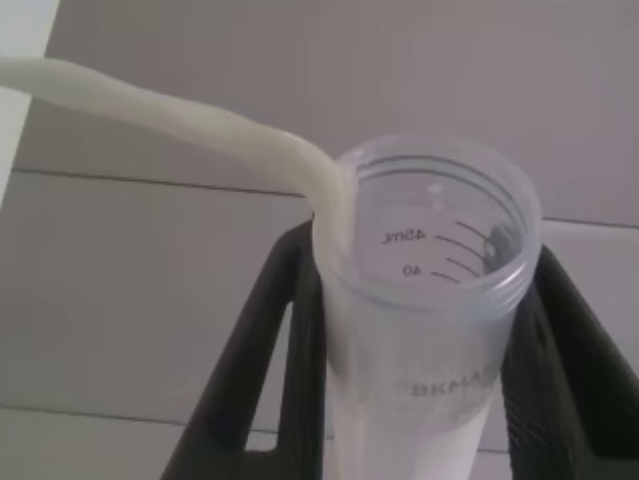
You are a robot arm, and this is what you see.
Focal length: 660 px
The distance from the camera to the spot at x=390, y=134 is 110.0cm.
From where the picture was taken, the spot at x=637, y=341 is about 106.4cm away.
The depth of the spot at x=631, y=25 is 108.8cm.
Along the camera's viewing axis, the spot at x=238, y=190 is 111.2cm out.
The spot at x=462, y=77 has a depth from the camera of 109.5cm.
